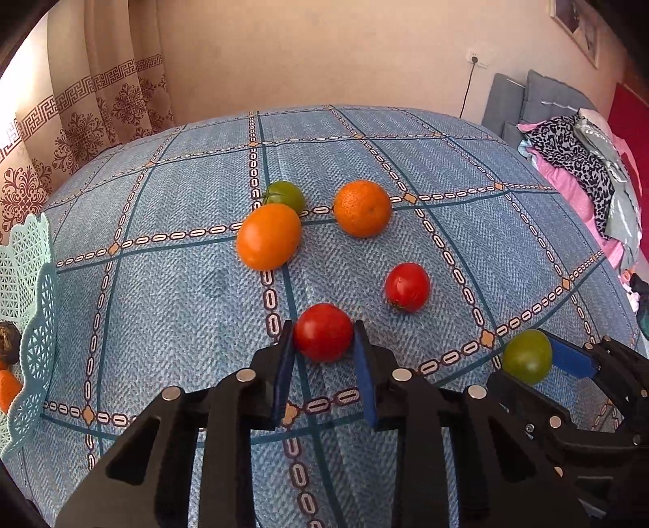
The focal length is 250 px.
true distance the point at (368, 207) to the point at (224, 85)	105.8 centimeters
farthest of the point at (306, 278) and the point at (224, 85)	the point at (224, 85)
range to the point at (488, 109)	102.5 centimeters
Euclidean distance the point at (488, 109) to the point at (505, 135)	20.0 centimeters
